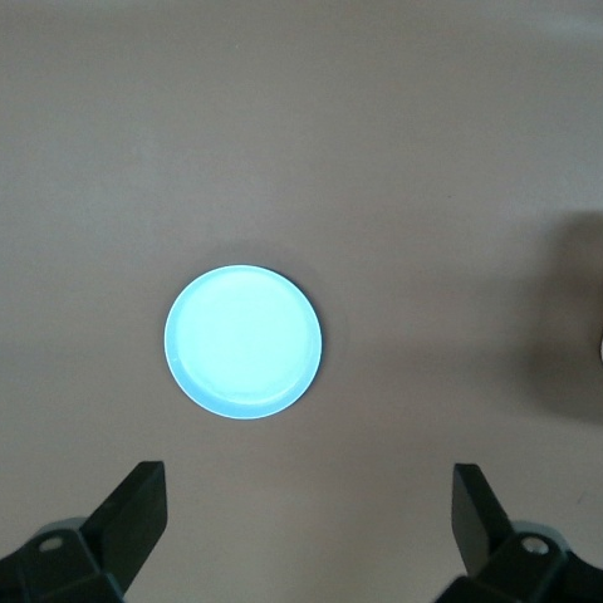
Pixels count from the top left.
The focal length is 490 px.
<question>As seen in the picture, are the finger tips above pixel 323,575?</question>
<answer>yes</answer>
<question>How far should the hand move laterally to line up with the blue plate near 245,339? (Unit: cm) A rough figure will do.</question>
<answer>left: 10 cm</answer>
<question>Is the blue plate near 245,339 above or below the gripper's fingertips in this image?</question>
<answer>above</answer>
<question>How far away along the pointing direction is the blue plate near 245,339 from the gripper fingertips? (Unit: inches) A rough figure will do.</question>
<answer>17 in</answer>
